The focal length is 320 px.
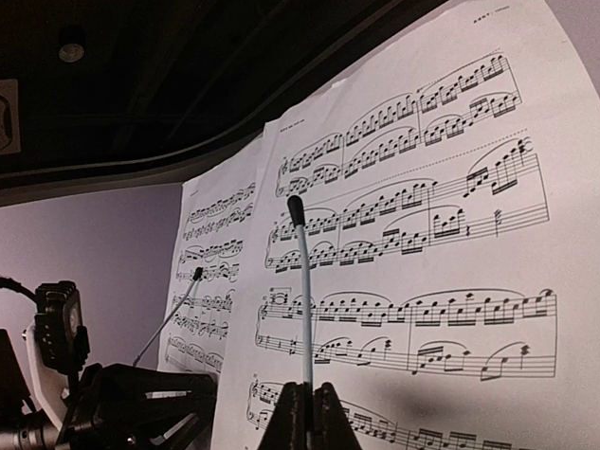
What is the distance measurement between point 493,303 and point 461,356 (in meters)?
0.020

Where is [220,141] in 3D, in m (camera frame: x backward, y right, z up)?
(-3.050, -0.788, 0.823)

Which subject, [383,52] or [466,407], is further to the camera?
[383,52]

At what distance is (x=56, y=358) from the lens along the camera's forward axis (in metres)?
0.136

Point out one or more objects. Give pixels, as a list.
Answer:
- holder wire (306, 282)

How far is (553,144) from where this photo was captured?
79 millimetres

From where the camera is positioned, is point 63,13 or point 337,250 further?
point 63,13

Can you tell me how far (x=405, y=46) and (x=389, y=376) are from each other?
0.519 ft

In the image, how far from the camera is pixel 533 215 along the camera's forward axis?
82 mm

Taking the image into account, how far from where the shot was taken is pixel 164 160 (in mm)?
2883

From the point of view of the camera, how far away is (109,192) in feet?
2.476

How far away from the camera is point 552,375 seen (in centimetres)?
6.4

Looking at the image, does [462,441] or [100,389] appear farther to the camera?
[100,389]

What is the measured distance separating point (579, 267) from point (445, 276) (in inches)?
1.84

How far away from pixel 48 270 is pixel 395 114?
0.799m

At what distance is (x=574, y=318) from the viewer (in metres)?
0.064

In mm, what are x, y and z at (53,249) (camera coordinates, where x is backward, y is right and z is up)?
(-616, -593, -60)

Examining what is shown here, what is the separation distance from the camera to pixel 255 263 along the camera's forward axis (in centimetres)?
20.3
